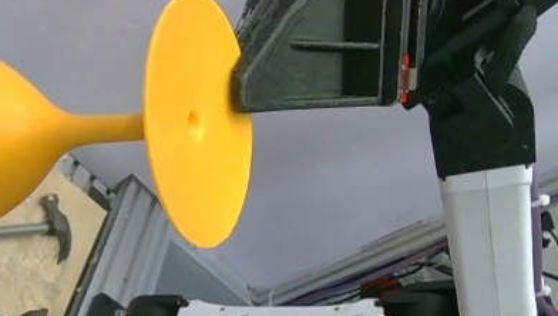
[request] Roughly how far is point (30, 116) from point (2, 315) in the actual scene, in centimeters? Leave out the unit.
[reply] 47.2
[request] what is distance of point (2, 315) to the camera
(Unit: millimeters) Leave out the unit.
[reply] 587
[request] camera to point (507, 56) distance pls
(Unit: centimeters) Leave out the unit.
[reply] 34.4
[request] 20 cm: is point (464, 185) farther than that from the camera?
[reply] yep
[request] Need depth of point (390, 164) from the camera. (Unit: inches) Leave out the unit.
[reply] 31.4
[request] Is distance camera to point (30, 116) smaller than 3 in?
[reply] nope
